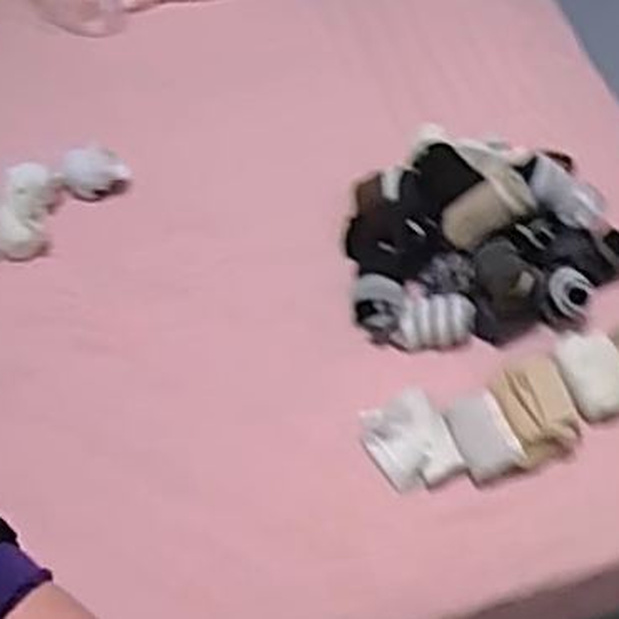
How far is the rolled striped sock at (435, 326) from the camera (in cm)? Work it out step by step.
Opposite edges: (398, 323), (474, 323)
True span ≈ 8.9 cm
Span in pixels = 474 − 398 = 76 px
Focal length ≈ 950 px
Depth = focal length × true span ÷ span in pixels = 950 × 8.9 ÷ 76 = 111.2 cm
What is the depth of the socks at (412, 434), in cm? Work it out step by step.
Opposite edges: (387, 401), (432, 488)
True span ≈ 10.9 cm
Span in pixels = √((432 − 387)² + (488 − 401)²) = 98 px
Depth = focal length × true span ÷ span in pixels = 950 × 10.9 ÷ 98 = 105.7 cm
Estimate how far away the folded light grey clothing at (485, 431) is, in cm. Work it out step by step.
Opposite edges: (465, 393), (502, 477)
True span ≈ 10.2 cm
Span in pixels = √((502 − 465)² + (477 − 393)²) = 92 px
Depth = focal length × true span ÷ span in pixels = 950 × 10.2 ÷ 92 = 105.3 cm
